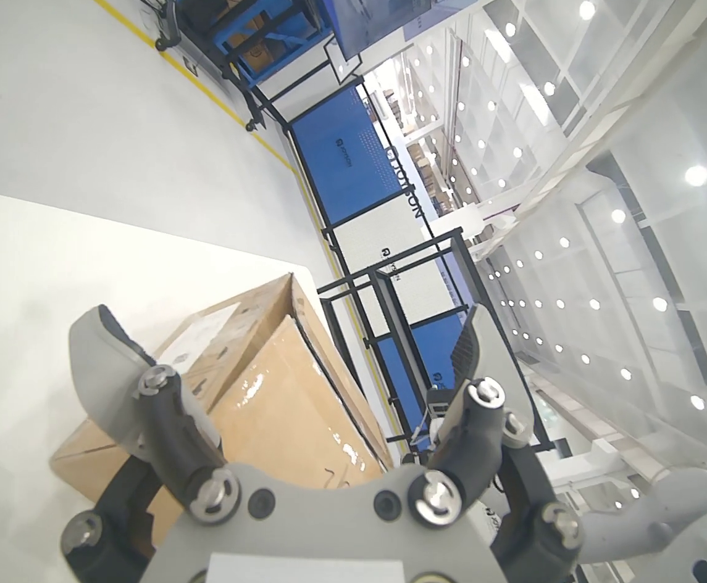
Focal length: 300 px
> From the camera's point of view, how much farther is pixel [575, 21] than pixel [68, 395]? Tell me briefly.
Around 3.83 meters deeper.
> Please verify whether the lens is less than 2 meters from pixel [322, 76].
No
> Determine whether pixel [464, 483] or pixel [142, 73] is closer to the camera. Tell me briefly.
Pixel [464, 483].
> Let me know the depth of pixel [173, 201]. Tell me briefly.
About 1.34 meters.
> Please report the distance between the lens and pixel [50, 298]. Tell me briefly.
Roughly 0.23 meters.
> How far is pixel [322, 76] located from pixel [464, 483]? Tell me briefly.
Best guess: 3.78 meters.
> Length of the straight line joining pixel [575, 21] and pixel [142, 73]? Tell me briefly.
Best guess: 5.65 meters.
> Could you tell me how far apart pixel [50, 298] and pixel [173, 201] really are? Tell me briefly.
roughly 1.33 meters
